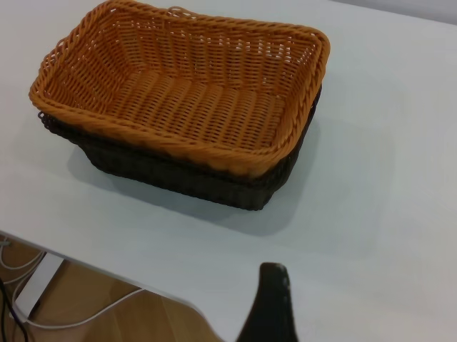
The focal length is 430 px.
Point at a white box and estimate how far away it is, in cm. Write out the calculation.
Position in the image: (32, 284)
Edge pixels: (30, 278), (45, 288)
Span in the image = √((45 − 30)² + (288 − 278)²) = 18 px
Actual span ≈ 5.9 cm
Depth = focal length × actual span ÷ span in the image = 430 × 5.9 ÷ 18 = 140.9 cm
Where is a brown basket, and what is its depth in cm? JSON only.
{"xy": [186, 100], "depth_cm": 56.8}
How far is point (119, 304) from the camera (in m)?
1.313
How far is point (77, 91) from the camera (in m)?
0.525
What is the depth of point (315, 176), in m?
0.550
